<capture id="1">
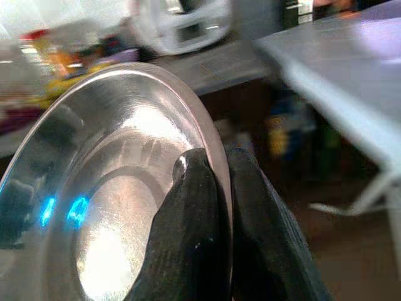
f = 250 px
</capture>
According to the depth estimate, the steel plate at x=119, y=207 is 0.15 meters from the camera.
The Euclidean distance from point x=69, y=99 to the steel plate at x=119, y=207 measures 0.07 meters.
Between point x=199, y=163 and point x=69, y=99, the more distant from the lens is point x=69, y=99.
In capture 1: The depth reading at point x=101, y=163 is 0.17 meters.
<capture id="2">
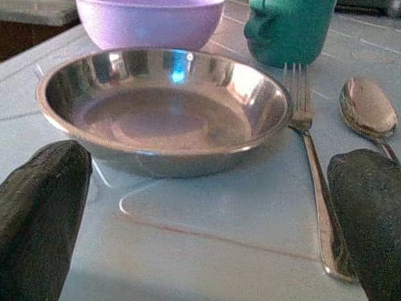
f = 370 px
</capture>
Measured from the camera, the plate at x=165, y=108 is 0.27 meters away.
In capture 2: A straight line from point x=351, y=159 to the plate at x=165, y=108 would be 0.18 meters long.
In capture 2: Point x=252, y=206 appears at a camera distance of 0.19 meters.
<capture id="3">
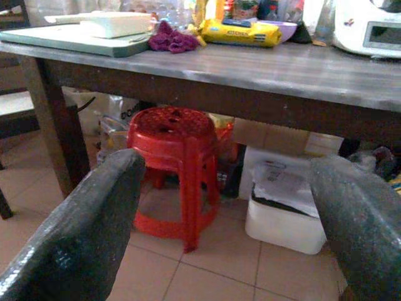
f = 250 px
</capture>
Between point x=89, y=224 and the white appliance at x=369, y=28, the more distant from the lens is the white appliance at x=369, y=28.
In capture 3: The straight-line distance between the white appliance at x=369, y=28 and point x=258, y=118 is 0.49 meters.
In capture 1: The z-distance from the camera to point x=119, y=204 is 0.15 meters.
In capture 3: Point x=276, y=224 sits 0.94 meters from the camera.
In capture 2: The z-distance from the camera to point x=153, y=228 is 0.17 meters.
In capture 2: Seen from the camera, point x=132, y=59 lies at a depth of 0.28 meters.
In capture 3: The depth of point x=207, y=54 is 0.65 meters.
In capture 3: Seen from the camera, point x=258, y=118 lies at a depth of 0.55 meters.
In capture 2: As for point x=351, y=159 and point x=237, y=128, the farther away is point x=237, y=128.
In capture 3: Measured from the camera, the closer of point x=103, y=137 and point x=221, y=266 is point x=221, y=266.
